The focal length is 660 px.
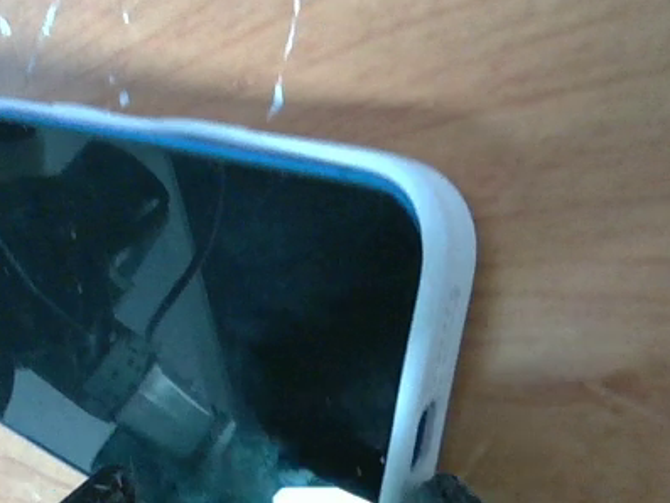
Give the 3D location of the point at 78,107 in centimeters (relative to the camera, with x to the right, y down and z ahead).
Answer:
(-6.0, -3.4, 15.1)

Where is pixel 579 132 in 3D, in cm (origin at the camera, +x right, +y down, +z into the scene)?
(3.1, -1.5, 8.9)

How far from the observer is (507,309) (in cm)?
9.6

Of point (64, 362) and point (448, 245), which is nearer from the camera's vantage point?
point (448, 245)

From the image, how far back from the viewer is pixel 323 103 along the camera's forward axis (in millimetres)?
112

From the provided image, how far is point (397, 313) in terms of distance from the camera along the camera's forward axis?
0.292 ft

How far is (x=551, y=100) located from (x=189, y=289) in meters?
0.061

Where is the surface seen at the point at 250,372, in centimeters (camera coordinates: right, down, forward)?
(-1.3, 1.9, 10.3)

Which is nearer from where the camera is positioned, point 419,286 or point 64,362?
point 419,286

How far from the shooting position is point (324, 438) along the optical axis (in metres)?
0.097

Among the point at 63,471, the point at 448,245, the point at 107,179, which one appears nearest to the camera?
the point at 448,245

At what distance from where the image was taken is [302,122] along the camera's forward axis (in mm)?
115

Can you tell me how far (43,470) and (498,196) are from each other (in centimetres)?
15.0

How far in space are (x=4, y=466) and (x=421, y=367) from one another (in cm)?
16.1

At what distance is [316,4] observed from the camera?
0.111m

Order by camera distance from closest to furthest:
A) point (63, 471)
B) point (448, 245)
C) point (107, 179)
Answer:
point (448, 245) → point (107, 179) → point (63, 471)

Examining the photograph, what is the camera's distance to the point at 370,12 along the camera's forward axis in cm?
10.5

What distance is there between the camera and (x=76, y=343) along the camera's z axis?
5.01 inches

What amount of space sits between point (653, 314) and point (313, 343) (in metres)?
0.044

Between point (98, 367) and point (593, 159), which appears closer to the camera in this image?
point (593, 159)

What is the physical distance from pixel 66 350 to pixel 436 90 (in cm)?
8.7

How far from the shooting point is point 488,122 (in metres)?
0.096
